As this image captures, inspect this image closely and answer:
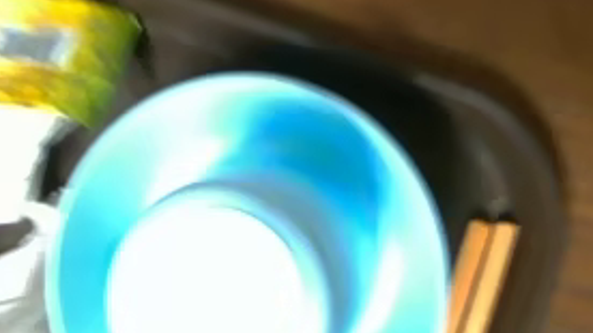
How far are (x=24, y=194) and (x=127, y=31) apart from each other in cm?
7.0

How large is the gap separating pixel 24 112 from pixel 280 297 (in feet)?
0.408

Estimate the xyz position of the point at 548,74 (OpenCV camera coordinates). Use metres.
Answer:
(0.090, -0.033, 0.251)

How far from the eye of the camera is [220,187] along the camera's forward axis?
17.7 centimetres

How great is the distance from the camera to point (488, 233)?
0.244m

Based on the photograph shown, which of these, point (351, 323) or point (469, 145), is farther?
point (469, 145)

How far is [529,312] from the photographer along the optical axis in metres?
0.248

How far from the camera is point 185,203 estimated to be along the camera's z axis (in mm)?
175

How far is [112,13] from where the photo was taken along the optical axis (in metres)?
0.256

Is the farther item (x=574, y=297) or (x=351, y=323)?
(x=574, y=297)

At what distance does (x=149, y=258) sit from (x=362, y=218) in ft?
0.243

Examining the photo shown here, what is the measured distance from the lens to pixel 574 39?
0.250m

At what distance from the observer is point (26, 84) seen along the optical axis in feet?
0.781

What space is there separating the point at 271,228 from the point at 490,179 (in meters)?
0.104

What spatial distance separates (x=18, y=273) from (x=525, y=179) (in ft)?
0.604

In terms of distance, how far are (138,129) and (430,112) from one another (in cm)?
10.3

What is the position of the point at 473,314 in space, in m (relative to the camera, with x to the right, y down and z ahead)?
(0.059, 0.049, 0.243)

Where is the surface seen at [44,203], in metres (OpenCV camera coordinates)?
(-0.090, 0.013, 0.248)

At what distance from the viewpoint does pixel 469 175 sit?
0.247 m

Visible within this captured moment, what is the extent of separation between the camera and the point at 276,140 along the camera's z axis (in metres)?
0.232
